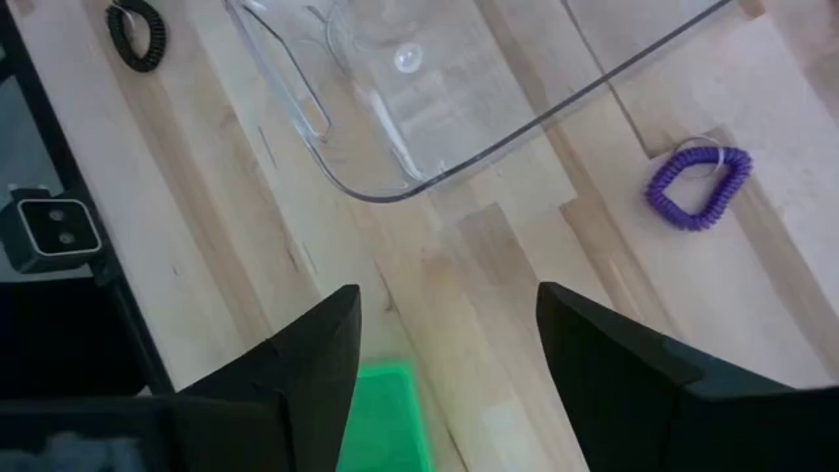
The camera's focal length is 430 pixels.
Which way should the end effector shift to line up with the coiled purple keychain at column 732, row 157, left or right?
right

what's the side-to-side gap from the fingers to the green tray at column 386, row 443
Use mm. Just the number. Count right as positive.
-30

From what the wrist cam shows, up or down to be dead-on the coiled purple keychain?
up

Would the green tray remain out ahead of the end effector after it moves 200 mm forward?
no

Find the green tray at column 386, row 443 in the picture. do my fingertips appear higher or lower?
higher

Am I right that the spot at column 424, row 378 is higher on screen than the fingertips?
no

